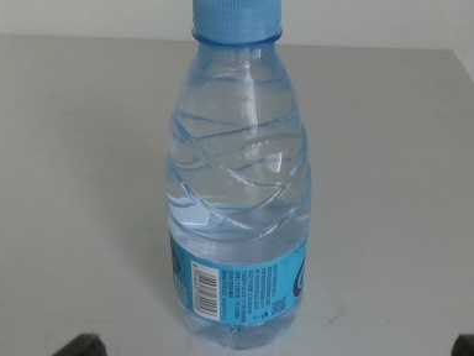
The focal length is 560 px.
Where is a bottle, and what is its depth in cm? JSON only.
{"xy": [236, 156], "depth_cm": 21.5}
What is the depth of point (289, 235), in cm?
24.5
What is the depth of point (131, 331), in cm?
29.1
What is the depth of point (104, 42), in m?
0.59
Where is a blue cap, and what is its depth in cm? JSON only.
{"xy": [233, 22], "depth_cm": 19.2}
